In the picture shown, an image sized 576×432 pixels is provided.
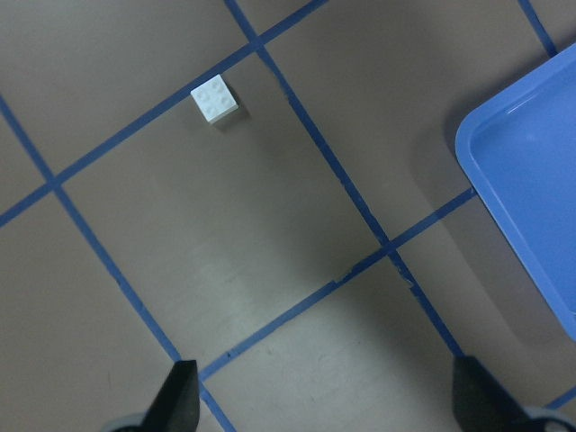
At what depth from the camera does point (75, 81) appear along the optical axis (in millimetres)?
399

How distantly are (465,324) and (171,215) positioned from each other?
12.46 inches

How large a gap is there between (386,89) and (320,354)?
0.272m

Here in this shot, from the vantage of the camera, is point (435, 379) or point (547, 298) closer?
point (547, 298)

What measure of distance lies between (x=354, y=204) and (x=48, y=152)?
302 millimetres

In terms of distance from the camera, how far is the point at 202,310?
1.374 ft

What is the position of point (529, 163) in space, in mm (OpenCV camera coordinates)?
(238, -54, 416)

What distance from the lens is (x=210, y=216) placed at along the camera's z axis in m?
0.412

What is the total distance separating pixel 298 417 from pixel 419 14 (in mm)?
419

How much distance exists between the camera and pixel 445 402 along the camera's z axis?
43.2cm

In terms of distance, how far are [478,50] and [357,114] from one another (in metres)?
0.133

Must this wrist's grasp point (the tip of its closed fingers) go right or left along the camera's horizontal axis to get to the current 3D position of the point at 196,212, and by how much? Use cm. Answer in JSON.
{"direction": "left", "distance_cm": 10.5}

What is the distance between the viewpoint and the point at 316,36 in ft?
1.318

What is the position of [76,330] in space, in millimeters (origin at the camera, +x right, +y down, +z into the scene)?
(-214, 113, 417)

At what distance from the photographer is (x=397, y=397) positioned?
1.411ft

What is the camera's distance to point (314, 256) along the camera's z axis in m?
0.418

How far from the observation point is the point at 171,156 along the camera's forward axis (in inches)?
16.00

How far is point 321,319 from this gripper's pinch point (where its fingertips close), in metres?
0.267

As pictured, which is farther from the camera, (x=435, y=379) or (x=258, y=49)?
(x=435, y=379)

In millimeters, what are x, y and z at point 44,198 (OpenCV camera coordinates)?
(-240, -19, 407)

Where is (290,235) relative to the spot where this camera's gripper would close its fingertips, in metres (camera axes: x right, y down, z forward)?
(-0.013, -0.040, 0.255)

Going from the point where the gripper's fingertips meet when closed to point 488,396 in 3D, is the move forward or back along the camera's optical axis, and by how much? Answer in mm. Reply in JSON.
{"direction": "back", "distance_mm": 41}

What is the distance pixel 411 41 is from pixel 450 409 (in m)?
0.374

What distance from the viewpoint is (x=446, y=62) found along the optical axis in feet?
1.334
